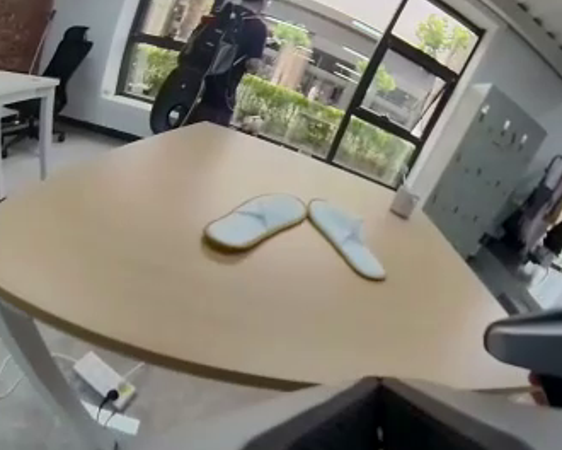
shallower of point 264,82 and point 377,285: point 377,285
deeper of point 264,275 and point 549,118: point 549,118
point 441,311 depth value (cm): 38
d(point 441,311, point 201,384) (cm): 85
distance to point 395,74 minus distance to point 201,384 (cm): 144
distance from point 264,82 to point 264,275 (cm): 269
